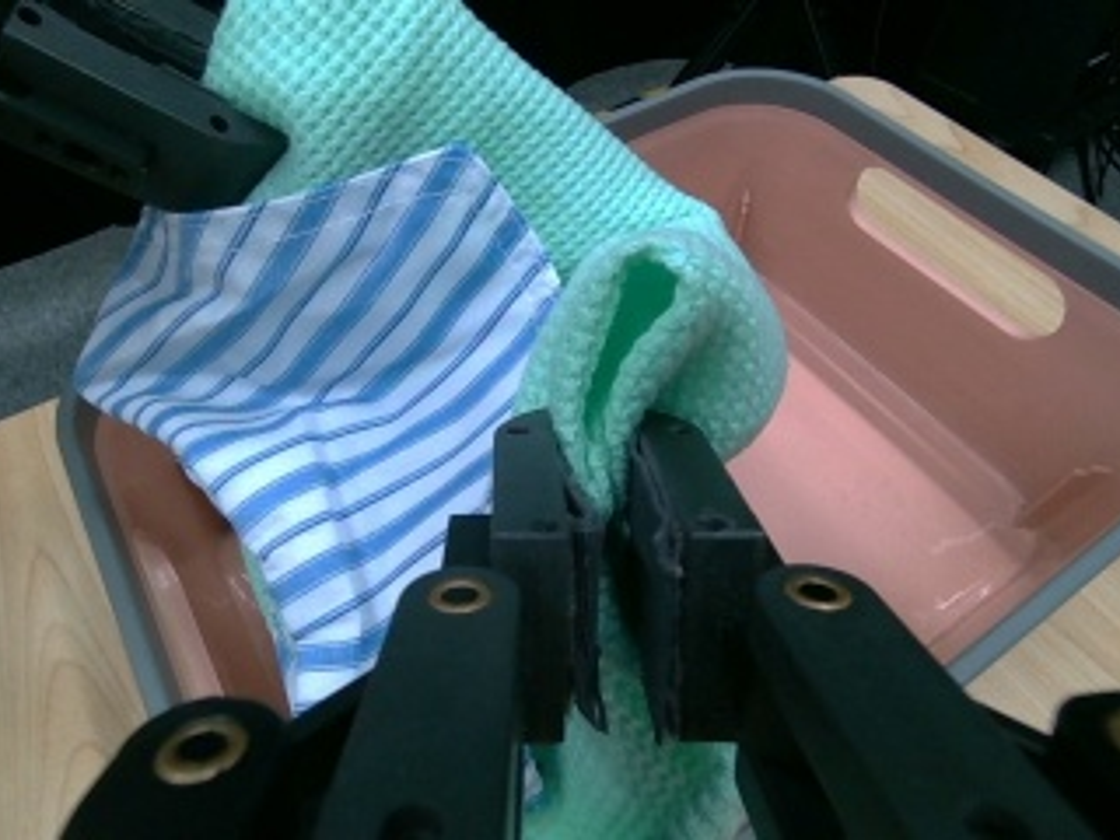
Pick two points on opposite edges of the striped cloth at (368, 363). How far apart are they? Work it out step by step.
True size ≈ 6.7 cm
Edges: (196, 481), (540, 247)
Size in the image = √((540 − 196)² + (481 − 247)²) = 416 px
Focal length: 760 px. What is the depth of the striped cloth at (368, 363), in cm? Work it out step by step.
Distance from the camera = focal length × true size ÷ size in the image = 760 × 6.7 ÷ 416 = 12.2 cm
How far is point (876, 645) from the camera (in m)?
0.060
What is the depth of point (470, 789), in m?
0.048
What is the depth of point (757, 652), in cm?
6.7
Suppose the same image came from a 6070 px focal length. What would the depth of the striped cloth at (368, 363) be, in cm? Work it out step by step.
Distance from the camera = focal length × true size ÷ size in the image = 6070 × 6.7 ÷ 416 = 97.8 cm
